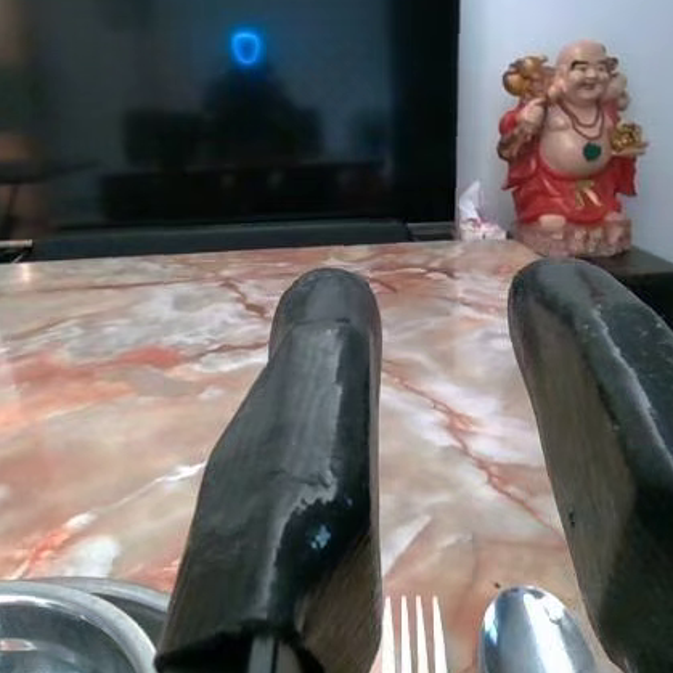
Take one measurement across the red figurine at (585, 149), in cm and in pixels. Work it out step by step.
Real size ≈ 29.3 cm
Opposite edges: (507, 165), (641, 139)
Size in pixels = √((641 − 507)² + (165 − 139)²) = 136 px
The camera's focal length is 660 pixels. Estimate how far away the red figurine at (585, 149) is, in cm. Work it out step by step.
Depth = focal length × real size / size in pixels = 660 × 29.3 / 136 = 142.2 cm
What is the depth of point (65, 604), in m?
0.211
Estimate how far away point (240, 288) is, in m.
0.719
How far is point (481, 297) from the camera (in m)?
0.665
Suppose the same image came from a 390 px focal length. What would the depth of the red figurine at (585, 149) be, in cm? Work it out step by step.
Depth = focal length × real size / size in pixels = 390 × 29.3 / 136 = 84.0 cm
